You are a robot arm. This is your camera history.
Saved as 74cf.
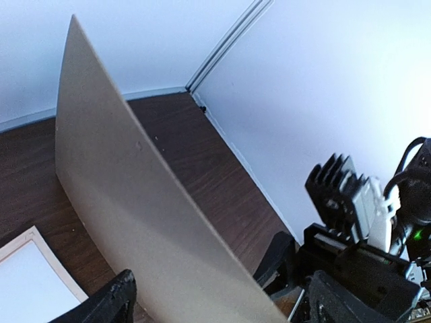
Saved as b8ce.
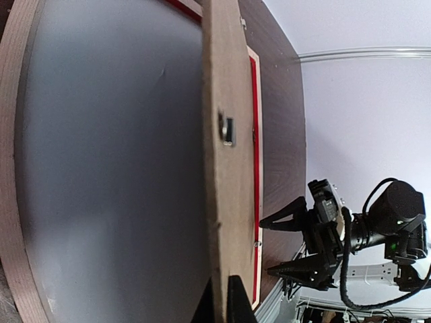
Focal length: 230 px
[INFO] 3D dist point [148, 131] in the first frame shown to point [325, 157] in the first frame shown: 48 centimetres
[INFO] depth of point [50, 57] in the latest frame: 10 centimetres
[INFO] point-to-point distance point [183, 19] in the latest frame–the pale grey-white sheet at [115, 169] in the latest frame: 18 centimetres
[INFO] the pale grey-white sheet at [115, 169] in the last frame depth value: 16 centimetres
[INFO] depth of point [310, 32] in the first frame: 49 centimetres
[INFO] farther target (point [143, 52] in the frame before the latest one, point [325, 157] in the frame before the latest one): Point [325, 157] in the frame before the latest one
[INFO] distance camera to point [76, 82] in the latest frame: 12 centimetres
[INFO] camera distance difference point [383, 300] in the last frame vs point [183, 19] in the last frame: 43 centimetres
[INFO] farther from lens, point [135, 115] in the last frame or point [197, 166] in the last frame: Point [197, 166] in the last frame
